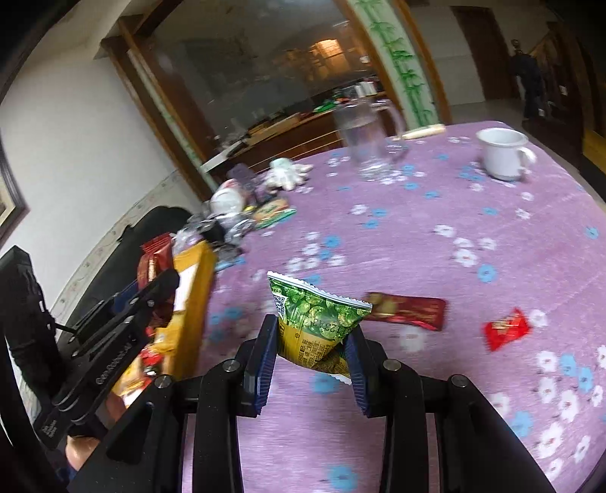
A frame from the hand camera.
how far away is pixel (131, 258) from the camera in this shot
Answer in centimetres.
108.5 cm
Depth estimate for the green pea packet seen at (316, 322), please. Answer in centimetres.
10.4 cm
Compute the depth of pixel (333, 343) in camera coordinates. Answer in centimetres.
10.4 cm
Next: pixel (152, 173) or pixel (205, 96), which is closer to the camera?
Pixel (205, 96)
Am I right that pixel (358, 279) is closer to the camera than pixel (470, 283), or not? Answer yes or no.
No
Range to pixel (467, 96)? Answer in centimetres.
245.3 cm
